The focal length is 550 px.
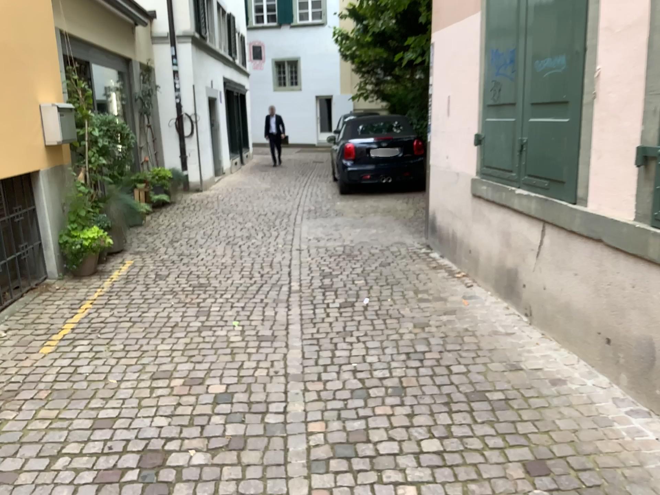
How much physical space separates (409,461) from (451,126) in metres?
3.35

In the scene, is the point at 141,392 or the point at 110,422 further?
the point at 141,392

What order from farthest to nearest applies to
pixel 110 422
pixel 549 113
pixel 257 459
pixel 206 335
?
pixel 206 335 > pixel 549 113 > pixel 110 422 > pixel 257 459

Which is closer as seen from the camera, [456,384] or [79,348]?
[456,384]

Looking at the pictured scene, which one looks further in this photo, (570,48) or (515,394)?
(570,48)

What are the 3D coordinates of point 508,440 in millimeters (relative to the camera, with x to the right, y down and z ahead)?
(811, 854, 2451)

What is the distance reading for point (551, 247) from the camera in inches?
135

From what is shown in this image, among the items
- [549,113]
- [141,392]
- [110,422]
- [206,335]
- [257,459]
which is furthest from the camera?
[206,335]

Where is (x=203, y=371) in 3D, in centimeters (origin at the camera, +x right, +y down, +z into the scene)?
(-70, 72, 321)

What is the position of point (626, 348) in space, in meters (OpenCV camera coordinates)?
(1.48, 0.49, 2.72)

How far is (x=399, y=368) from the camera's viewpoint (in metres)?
3.19

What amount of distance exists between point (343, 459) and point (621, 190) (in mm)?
1872

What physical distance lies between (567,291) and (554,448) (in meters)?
1.16

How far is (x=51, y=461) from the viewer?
237 cm

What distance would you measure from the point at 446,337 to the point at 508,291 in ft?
2.62

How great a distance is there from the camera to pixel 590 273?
9.94 ft

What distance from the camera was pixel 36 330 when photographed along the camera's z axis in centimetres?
380

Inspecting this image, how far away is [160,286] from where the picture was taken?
15.9 ft

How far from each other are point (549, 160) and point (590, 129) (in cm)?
45

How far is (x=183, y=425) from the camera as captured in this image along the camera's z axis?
2.65 m

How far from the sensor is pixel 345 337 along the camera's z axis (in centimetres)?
365

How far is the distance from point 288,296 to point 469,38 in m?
2.56

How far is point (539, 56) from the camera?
135 inches
